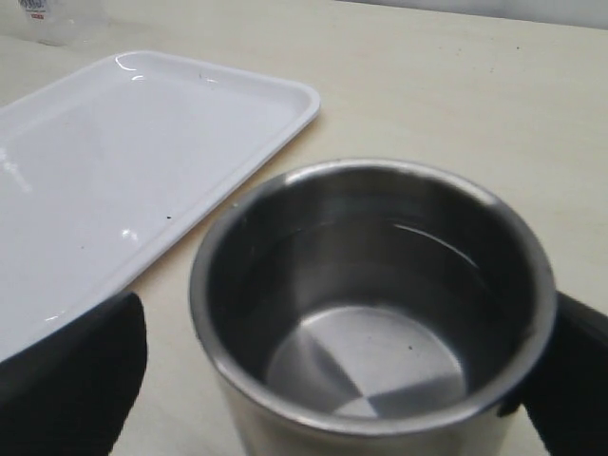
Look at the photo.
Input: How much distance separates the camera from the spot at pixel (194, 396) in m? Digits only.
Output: 0.165
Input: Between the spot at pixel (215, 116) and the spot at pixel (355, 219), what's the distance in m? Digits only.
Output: 0.210
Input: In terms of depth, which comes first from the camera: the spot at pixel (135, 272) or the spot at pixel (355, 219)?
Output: spot at pixel (355, 219)
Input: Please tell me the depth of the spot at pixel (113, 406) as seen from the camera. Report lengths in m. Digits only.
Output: 0.105
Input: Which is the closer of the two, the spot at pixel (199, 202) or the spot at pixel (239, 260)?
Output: spot at pixel (239, 260)
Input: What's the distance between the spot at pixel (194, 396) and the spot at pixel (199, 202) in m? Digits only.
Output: 0.095
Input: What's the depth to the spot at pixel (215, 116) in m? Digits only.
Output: 0.312
